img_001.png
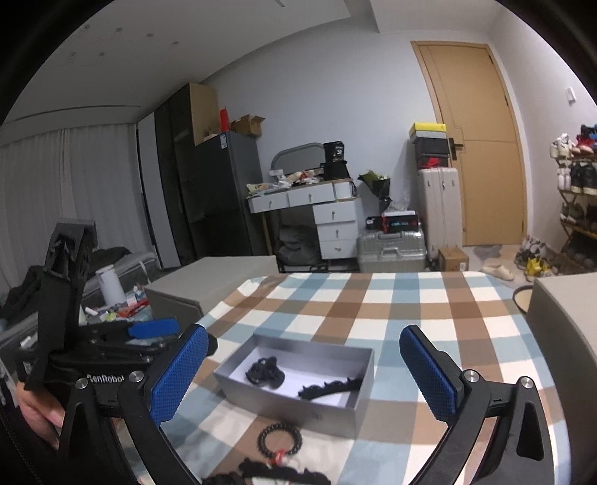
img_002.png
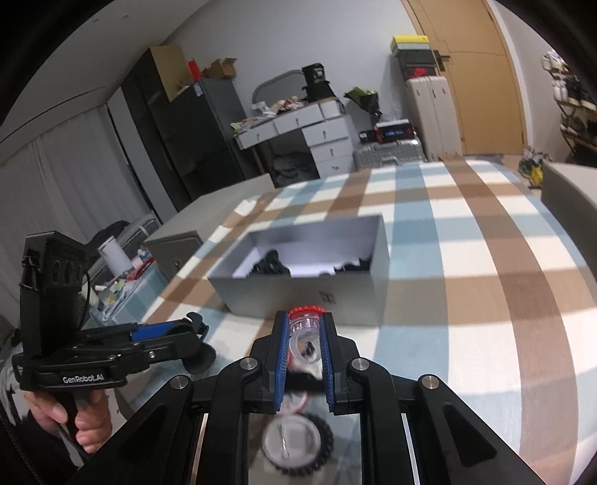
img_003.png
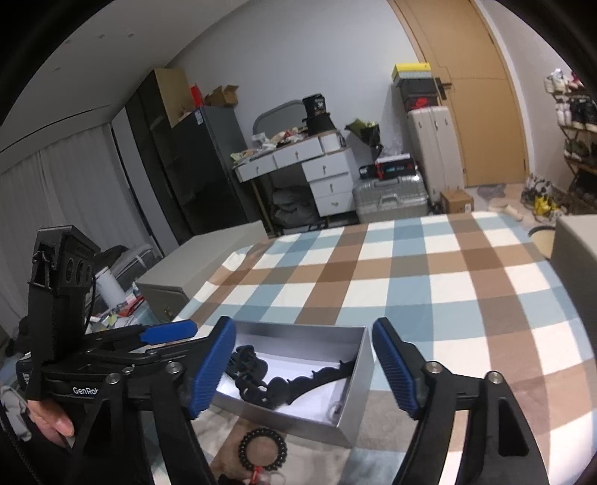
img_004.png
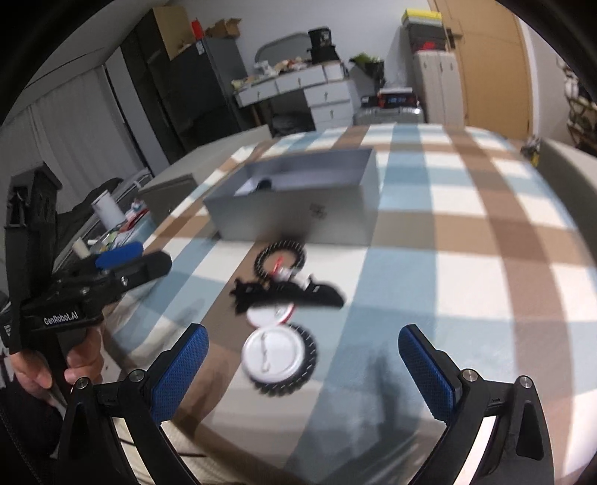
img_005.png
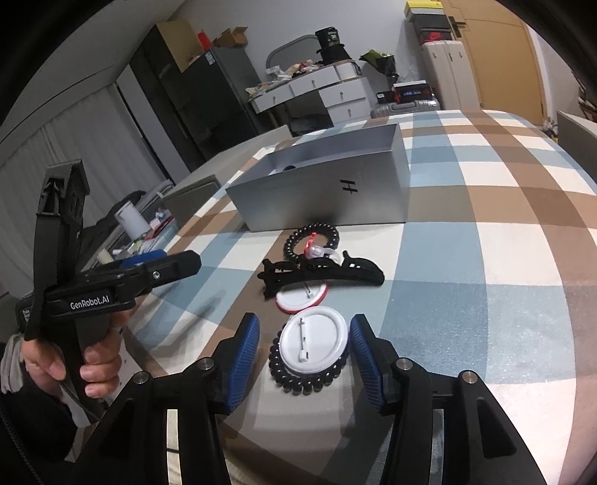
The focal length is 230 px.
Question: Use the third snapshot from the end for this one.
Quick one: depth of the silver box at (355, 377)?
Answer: The silver box at (355, 377) sits about 0.15 metres away.

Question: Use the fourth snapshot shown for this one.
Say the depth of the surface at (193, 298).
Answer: Estimated at 0.22 metres.

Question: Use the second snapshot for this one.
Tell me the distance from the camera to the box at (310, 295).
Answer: Depth: 0.20 metres.

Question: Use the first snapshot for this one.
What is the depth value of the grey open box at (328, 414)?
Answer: Close to 0.19 metres.

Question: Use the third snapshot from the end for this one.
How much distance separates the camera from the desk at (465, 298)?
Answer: It's about 0.24 metres away.

